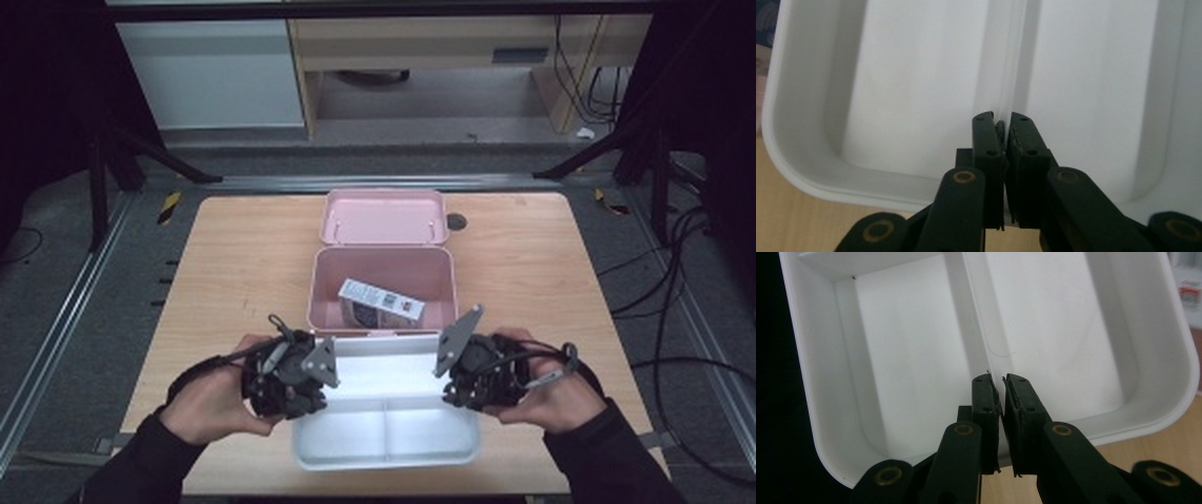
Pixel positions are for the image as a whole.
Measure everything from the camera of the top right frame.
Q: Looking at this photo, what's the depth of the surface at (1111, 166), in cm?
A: About 19.8 cm from the camera.
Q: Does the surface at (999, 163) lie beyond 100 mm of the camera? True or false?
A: false
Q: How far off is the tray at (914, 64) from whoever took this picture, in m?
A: It's roughly 0.194 m from the lens.
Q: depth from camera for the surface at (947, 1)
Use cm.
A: Roughly 19.4 cm.
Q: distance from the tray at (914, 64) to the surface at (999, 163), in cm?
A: The distance is about 13.6 cm.
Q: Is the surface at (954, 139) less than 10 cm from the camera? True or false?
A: false
